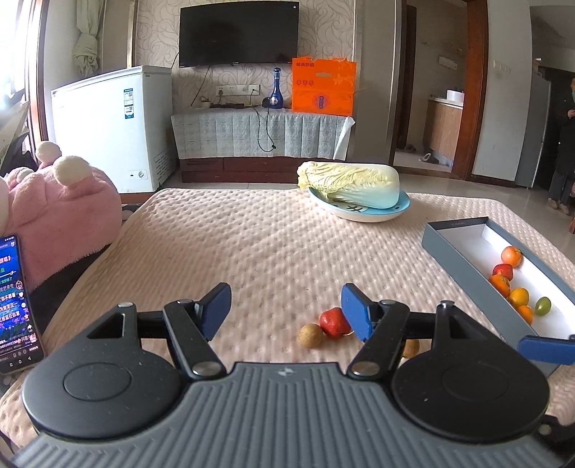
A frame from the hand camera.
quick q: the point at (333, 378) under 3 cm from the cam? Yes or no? no
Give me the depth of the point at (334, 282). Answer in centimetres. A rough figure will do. 33 cm.
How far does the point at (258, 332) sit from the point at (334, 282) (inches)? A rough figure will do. Around 5 in, point to point.
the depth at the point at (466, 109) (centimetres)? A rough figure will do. Estimated at 214 cm.
